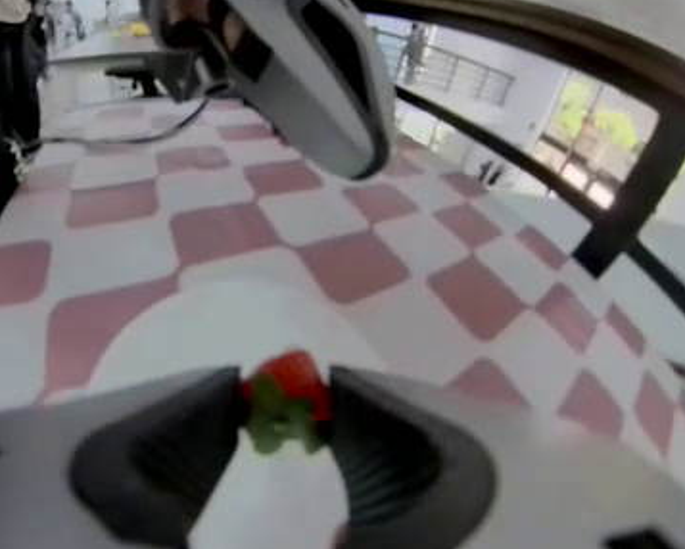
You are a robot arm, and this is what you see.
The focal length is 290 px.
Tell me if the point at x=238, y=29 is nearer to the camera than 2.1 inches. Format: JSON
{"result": false}
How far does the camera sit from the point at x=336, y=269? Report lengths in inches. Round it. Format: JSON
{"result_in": 9}
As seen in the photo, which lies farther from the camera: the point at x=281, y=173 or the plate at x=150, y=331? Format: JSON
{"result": "point at x=281, y=173"}
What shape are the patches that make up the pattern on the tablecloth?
Squares with rounded corners
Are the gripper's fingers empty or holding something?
Holding something
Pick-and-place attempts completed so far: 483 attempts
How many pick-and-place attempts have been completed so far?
So far, 483 attempts have been completed.
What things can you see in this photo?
I can see gripper fingers with a red and green strawberry-like item, a white plate, a checkered tablecloth, part of a robot arm, a cable, a dark frame and some windows.
